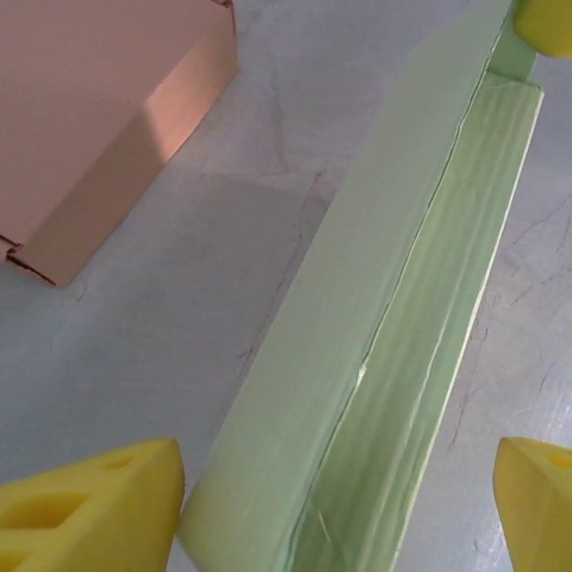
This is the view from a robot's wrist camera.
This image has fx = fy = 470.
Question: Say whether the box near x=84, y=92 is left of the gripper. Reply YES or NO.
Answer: YES

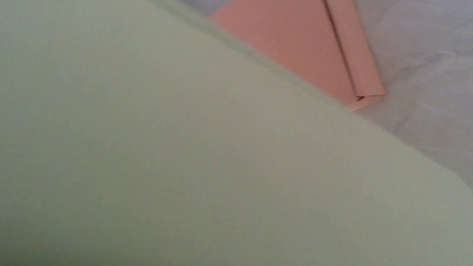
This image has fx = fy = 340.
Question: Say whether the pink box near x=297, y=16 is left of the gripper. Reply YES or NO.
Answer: NO

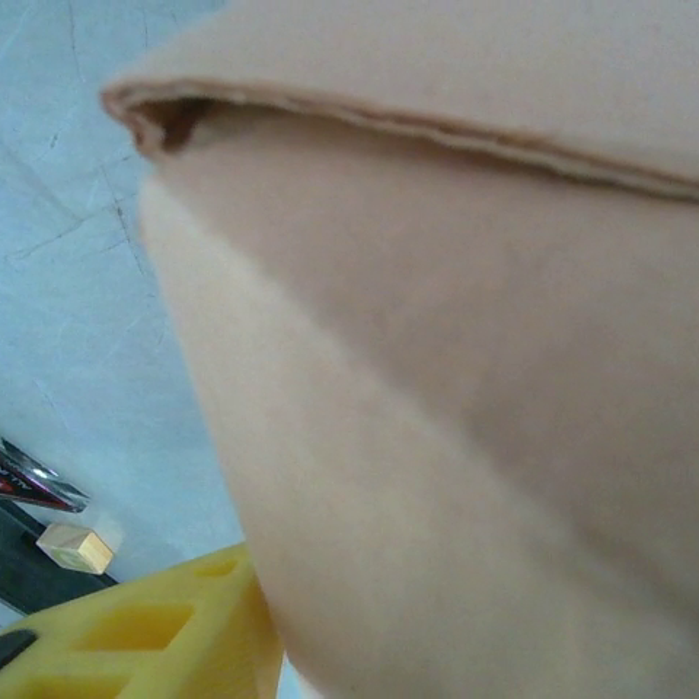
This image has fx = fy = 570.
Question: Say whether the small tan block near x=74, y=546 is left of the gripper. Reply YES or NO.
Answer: YES

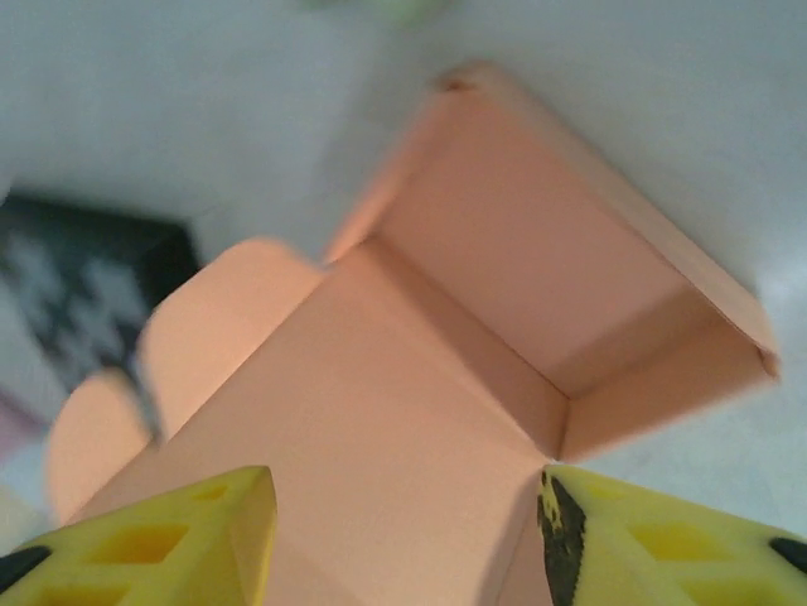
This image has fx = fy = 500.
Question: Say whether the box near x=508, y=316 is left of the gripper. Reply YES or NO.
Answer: NO

